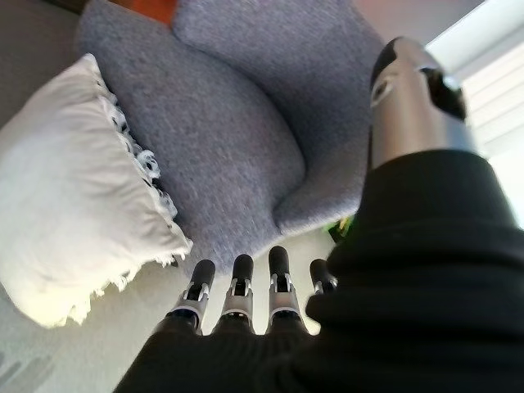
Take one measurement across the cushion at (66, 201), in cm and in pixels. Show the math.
Real size ≈ 31.9 cm
Edges: (14, 116), (115, 282)
Size in pixels = √((115 − 14)² + (282 − 116)²) = 194 px
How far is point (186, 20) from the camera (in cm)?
58.2
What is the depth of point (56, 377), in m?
0.480
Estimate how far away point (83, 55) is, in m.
0.484
